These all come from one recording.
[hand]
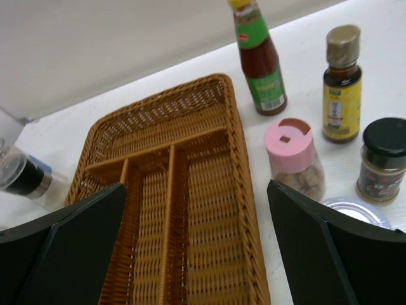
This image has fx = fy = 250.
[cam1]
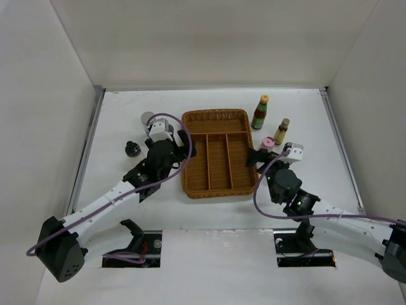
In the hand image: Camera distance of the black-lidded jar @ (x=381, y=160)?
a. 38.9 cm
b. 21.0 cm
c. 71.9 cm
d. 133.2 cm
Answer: b.
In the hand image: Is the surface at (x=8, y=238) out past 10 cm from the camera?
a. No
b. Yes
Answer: a.
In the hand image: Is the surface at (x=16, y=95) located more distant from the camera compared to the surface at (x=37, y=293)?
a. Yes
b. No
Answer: a.
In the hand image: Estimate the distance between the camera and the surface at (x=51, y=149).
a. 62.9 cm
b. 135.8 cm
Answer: a.
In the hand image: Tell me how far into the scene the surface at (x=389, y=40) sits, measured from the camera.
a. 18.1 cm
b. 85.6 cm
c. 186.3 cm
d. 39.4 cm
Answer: d.
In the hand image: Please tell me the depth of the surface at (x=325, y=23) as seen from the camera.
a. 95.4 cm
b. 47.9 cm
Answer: b.
